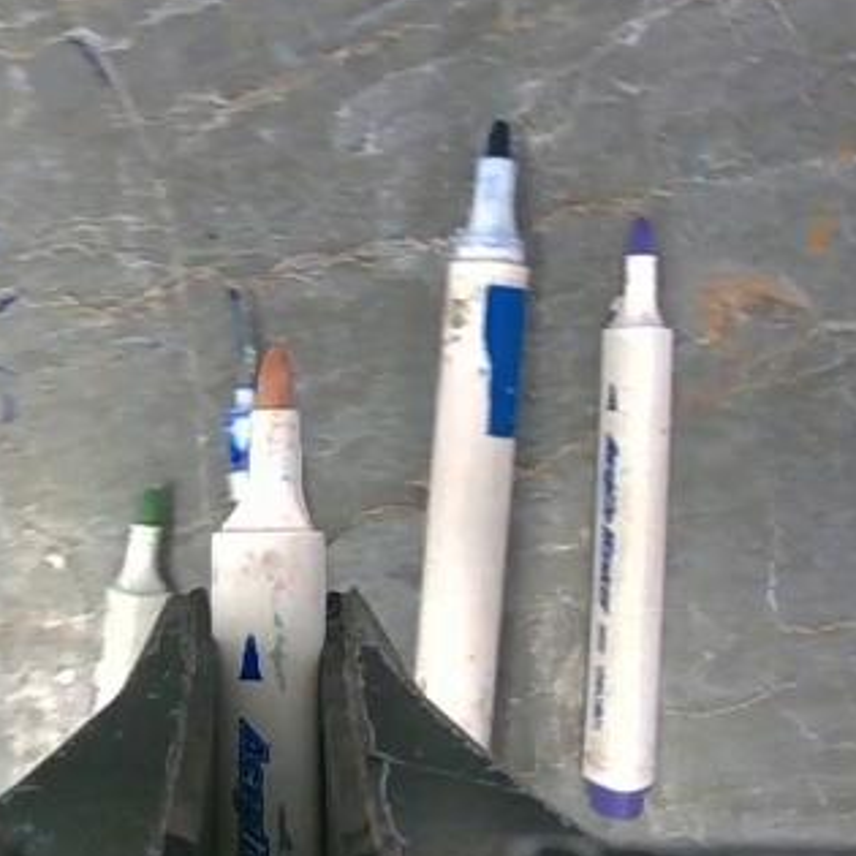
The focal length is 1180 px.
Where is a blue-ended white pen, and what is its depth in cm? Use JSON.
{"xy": [637, 338], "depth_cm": 21.7}
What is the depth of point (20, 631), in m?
0.24
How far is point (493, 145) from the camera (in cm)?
22.3
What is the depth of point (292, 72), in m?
0.23
